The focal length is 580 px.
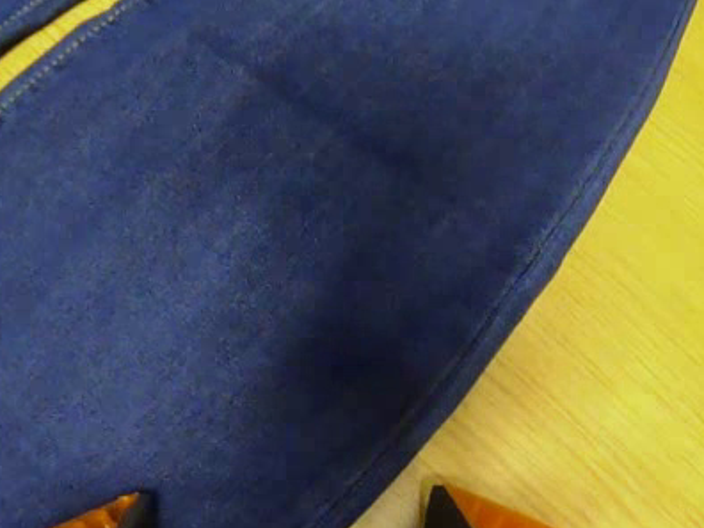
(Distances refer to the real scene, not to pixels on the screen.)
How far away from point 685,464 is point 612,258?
3.16 inches

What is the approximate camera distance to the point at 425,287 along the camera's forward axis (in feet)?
0.517

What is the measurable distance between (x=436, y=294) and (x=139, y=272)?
84 mm

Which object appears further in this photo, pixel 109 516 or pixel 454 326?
pixel 454 326

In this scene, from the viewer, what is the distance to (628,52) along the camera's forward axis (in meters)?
0.196

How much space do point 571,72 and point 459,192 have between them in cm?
7.7

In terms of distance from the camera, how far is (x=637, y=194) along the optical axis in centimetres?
17.9

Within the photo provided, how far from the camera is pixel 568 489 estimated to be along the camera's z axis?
0.479 feet

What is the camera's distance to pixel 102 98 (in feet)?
0.566

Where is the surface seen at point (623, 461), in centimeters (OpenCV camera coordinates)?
(8.4, 6.6, 15.0)

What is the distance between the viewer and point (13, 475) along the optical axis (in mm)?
129

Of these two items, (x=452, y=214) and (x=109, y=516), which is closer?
(x=109, y=516)

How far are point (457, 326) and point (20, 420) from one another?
0.127 metres

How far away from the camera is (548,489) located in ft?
0.479

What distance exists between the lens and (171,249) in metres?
0.155

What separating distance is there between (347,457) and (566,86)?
0.158 metres

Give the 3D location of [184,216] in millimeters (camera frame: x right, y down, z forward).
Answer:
(-48, -16, 159)

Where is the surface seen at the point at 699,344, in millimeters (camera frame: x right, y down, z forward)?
(117, 29, 164)

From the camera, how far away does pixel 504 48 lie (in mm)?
189

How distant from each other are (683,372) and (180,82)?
0.198m

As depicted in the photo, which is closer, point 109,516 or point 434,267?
point 109,516
